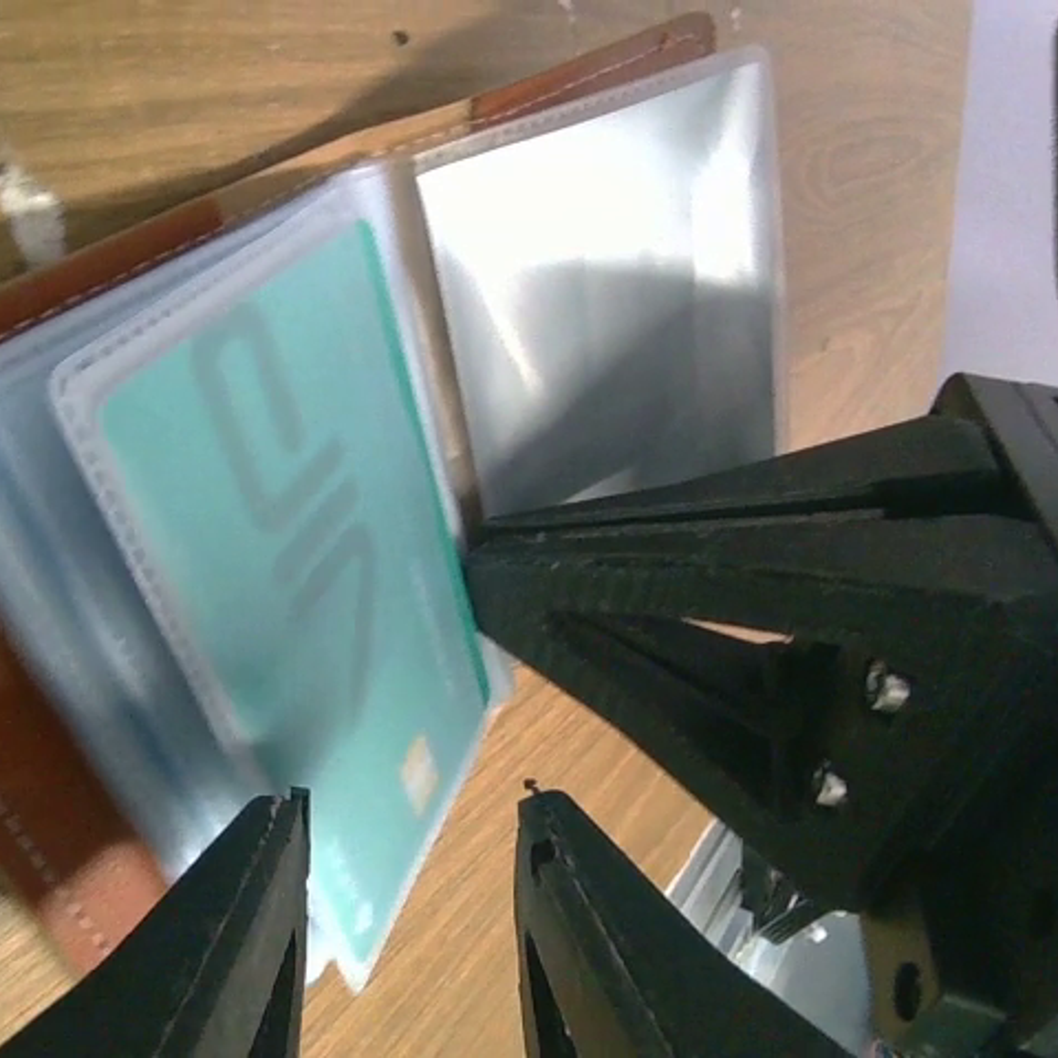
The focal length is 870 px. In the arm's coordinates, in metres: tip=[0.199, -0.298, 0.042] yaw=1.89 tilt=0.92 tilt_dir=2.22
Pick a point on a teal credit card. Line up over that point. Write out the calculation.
Teal credit card: pixel (267, 494)
Going straight down, the gripper lands at: (284, 795)
Gap right in the image ≈ -0.001 m
Gap up in the image ≈ 0.037 m
Image right, in the arm's axes = (cos(yaw), sin(yaw)) = (cos(1.89), sin(1.89)) = (-0.314, 0.949)
Image up, in the arm's axes = (-sin(yaw), cos(yaw)) = (-0.949, -0.314)
Move = gap right · image right + gap up · image up = -0.001 · (-0.314, 0.949) + 0.037 · (-0.949, -0.314) = (-0.035, -0.013) m
Goal = tip + move = (0.199, -0.298) + (-0.035, -0.013) = (0.164, -0.311) m
Length of the move = √((-0.035)² + (-0.013)²) = 0.037 m
Lined up before moving (within 0.02 m)? 0.037 ≥ 0.02, so no
